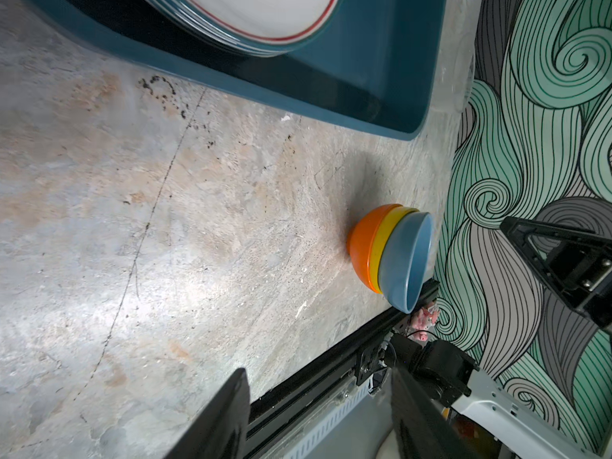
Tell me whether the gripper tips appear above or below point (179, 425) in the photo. above
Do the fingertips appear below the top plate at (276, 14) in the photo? yes
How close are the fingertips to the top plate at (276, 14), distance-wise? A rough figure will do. about 21 centimeters
